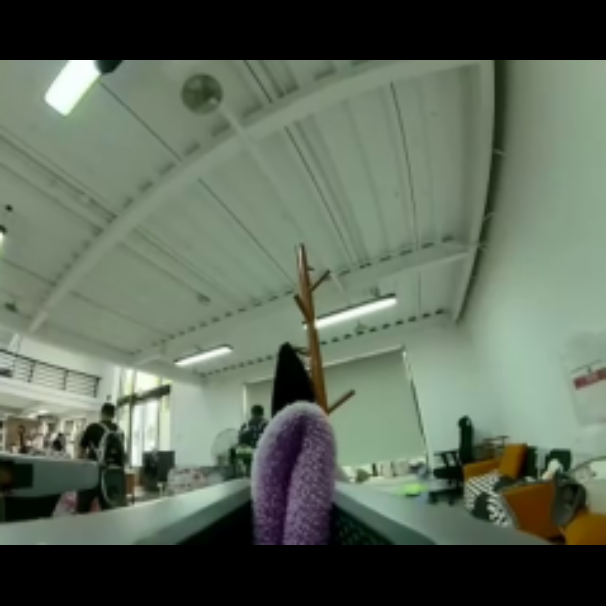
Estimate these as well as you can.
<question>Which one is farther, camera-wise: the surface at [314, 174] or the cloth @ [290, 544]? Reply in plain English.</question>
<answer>Farther: the surface at [314, 174]</answer>
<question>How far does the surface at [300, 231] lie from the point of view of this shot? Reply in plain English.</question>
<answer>Estimated at 239 centimeters.</answer>
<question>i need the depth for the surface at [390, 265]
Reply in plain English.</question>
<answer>I'd estimate 281 centimeters.</answer>
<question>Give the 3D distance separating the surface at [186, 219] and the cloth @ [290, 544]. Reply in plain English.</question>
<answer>~239 centimeters</answer>
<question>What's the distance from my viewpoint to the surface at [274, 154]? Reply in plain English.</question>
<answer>Approximately 175 centimeters.</answer>
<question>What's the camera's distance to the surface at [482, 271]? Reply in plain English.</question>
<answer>Around 274 centimeters.</answer>
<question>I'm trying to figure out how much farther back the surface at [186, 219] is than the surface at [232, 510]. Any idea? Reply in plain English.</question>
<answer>Depth difference is 202 centimeters.</answer>
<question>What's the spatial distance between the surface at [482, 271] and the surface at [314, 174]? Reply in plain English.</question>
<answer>It comes to 223 centimeters.</answer>
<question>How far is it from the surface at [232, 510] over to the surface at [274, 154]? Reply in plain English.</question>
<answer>Estimated: 203 centimeters.</answer>
